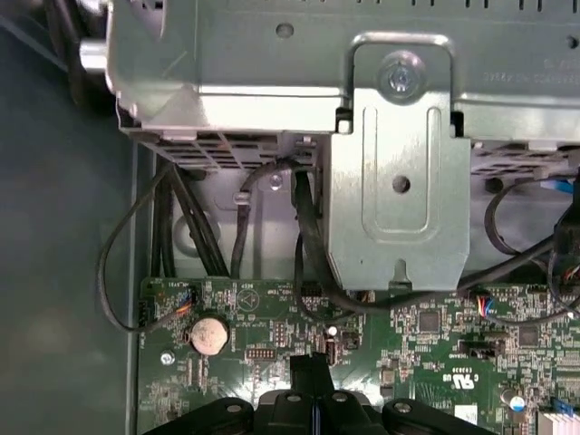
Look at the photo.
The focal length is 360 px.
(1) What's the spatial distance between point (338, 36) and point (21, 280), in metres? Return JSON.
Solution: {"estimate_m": 0.131}
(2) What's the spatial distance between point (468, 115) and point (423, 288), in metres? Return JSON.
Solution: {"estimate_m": 0.062}
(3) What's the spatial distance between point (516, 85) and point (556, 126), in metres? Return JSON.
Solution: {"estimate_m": 0.021}
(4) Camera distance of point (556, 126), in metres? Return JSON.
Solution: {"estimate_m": 0.125}
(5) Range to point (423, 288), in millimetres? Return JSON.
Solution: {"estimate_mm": 121}
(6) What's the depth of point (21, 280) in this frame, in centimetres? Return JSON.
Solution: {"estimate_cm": 11.3}
